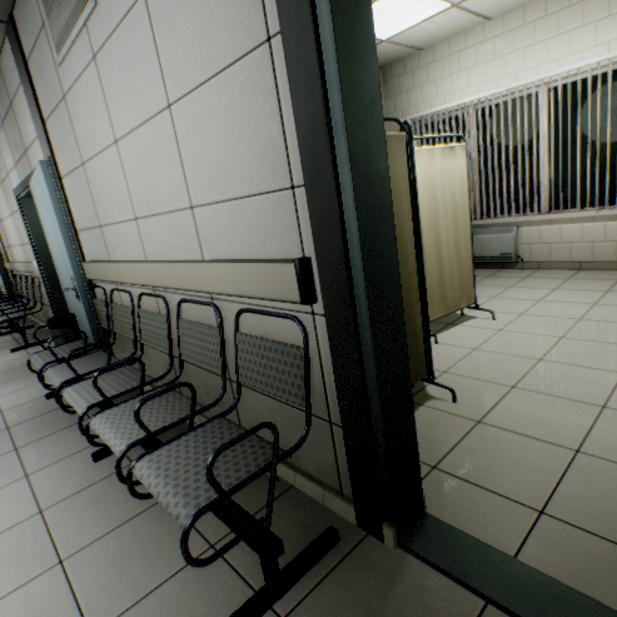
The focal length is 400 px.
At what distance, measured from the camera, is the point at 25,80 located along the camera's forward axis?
357 centimetres

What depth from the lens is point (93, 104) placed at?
8.72 ft

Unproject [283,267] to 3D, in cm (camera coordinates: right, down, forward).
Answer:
(-10, -16, 158)

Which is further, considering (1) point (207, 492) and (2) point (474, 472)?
(2) point (474, 472)

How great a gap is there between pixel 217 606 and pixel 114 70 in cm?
270

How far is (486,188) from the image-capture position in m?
5.97

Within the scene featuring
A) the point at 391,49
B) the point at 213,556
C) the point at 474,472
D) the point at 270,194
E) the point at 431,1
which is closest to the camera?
the point at 213,556

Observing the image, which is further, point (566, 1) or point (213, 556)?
point (566, 1)

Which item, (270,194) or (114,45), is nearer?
(270,194)

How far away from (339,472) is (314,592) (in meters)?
0.45

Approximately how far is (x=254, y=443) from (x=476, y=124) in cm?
591

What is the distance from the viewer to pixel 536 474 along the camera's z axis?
1.88 metres

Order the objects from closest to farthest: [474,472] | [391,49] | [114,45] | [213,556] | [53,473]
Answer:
[213,556] → [474,472] → [114,45] → [53,473] → [391,49]

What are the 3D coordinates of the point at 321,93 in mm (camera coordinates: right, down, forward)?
(39, -666, 1229)

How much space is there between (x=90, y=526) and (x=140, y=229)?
174 centimetres

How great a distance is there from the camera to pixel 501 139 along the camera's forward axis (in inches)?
222

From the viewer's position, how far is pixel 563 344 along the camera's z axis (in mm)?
3154

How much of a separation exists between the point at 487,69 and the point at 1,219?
8519 mm

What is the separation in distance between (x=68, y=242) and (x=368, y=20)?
3.12 meters

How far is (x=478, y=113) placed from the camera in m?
5.45

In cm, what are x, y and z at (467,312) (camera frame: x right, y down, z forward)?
(171, 4, 429)

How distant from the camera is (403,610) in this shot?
4.53 feet

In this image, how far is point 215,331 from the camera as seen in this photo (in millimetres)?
2117
